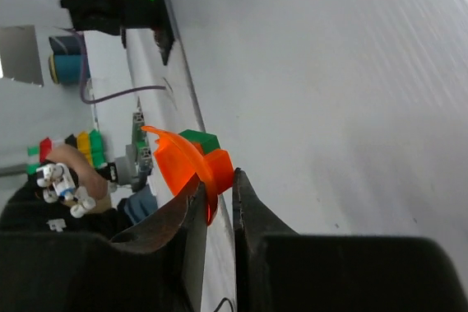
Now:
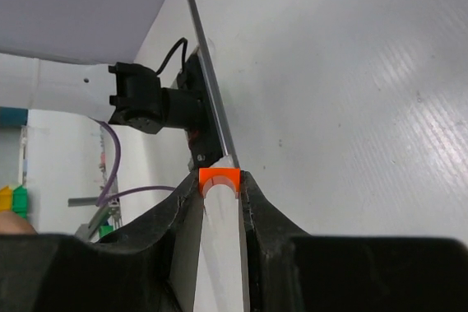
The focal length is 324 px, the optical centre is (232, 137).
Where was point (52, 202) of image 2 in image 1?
[122, 141]
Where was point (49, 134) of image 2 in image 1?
[110, 83]
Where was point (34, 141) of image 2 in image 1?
[98, 90]
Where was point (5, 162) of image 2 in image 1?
[80, 112]
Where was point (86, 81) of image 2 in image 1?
out of view
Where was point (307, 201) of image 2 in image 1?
[212, 56]
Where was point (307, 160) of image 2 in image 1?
[208, 18]
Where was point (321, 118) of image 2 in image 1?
out of view
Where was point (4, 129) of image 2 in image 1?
[74, 84]
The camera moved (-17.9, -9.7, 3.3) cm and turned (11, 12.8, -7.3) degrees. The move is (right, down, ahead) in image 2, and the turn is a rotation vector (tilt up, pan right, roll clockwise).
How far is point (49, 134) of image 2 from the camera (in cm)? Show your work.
Match in image 1: (110, 83)
Lens distortion: small
Without the rotation = (110, 83) rotated by (-11, -12.8, 7.3) degrees = (27, 122)
Disparity in x = 27 - 49 = -22 px
Pixels from centre = 27 - 232 = -205 px
Depth = (focal length * move right - pixels from centre * move ahead) / disparity = (324 * (-17.9) - (-205) * 3.3) / (-22) = (-5799.6 - (-676.5)) / (-22) = -5123.1 / (-22) = 232.9 cm
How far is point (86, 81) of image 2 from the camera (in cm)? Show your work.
Match in image 1: out of view, so can't triangulate
Depth by eye ≈ 40.6 cm
